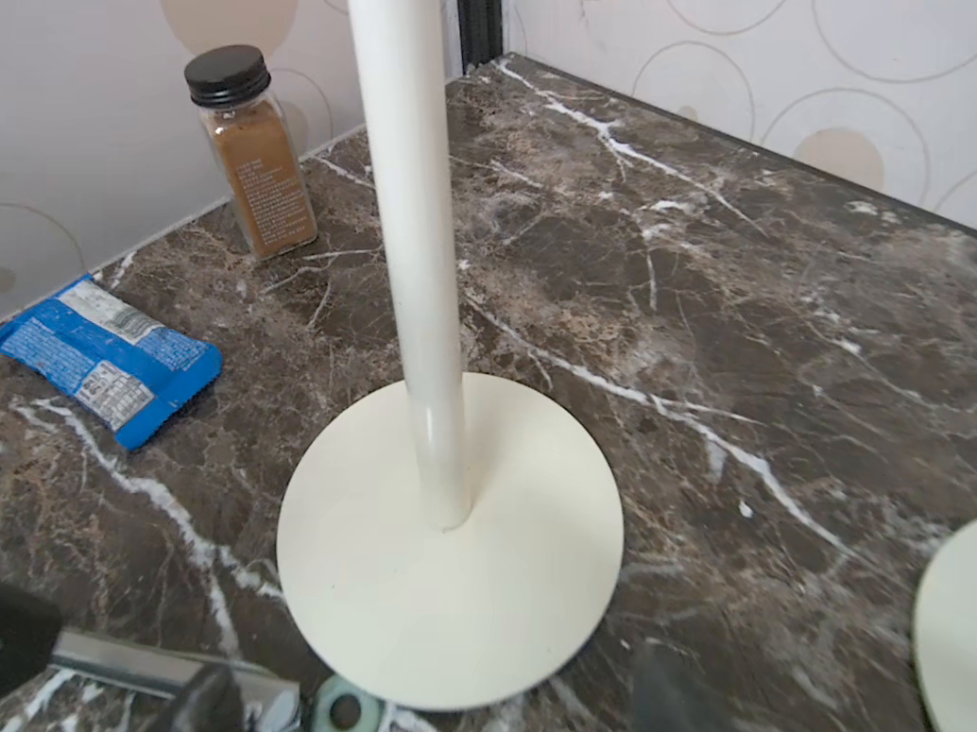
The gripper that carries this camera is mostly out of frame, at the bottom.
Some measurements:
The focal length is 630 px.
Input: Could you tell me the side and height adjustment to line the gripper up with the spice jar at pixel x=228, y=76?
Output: left by 108 mm, up by 51 mm
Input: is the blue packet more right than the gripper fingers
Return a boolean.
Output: false
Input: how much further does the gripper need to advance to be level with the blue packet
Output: approx. 223 mm
